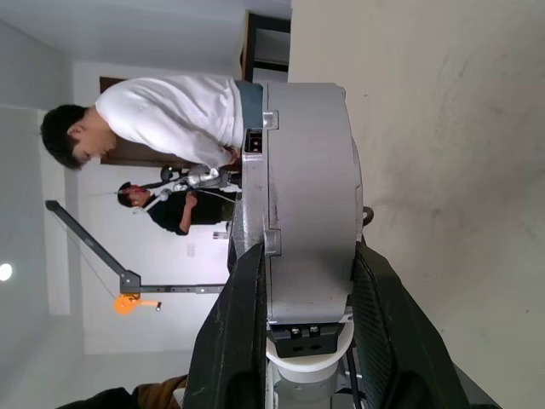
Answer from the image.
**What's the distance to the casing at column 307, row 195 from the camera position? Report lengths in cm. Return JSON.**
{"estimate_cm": 8.6}

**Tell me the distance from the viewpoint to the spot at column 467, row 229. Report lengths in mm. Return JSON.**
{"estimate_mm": 196}

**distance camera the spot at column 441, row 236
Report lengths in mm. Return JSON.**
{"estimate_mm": 218}

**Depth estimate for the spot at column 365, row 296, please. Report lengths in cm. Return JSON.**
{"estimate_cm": 7.9}

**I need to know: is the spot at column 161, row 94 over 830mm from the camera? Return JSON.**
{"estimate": true}

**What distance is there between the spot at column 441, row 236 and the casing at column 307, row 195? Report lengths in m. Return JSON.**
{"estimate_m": 0.169}

